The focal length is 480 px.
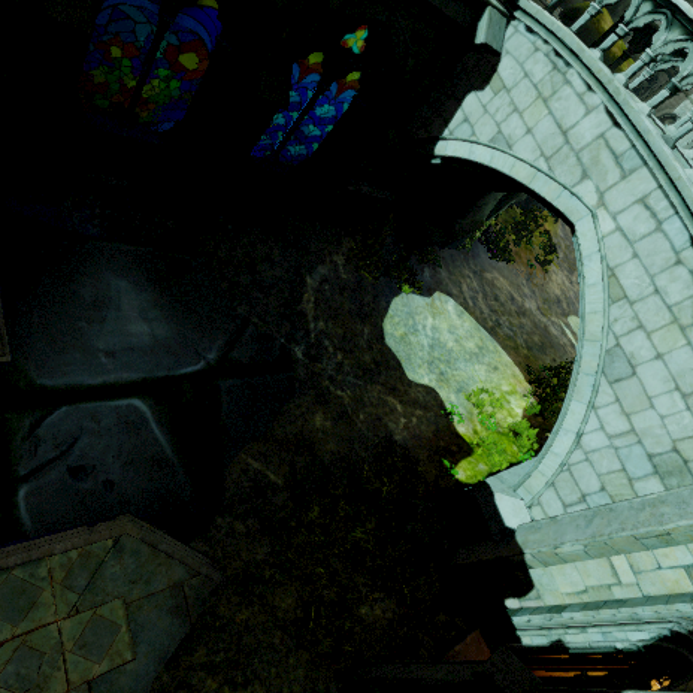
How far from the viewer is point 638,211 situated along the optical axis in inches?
301

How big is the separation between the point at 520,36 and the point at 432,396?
785 cm

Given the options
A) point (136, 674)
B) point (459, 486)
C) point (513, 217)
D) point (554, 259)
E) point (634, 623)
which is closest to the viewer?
point (136, 674)

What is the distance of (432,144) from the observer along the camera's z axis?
1038 cm

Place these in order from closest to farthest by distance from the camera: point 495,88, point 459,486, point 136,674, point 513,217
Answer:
1. point 136,674
2. point 495,88
3. point 459,486
4. point 513,217

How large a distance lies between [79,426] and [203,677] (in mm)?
4045

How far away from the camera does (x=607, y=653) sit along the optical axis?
7.28 metres

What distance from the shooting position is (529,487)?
908 centimetres

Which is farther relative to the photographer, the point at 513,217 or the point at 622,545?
the point at 513,217

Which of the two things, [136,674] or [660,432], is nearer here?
[136,674]

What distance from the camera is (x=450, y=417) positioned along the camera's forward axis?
12.3m

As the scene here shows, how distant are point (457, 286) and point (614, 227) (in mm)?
8131

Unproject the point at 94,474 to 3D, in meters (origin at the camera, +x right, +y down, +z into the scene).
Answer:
(-3.81, 1.95, 7.14)

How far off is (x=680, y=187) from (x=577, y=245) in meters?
1.65

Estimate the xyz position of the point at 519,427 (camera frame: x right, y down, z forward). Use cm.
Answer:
(469, 224, 1300)

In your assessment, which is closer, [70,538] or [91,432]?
[70,538]

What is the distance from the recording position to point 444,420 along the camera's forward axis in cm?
1209

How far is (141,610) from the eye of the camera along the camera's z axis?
21.1ft

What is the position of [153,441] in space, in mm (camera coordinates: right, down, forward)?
(-3235, 1600, 7912)

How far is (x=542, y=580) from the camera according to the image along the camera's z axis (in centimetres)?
869

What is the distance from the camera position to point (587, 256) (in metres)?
8.19

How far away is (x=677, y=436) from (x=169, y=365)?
27.9 ft

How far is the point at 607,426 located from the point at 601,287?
2335 millimetres
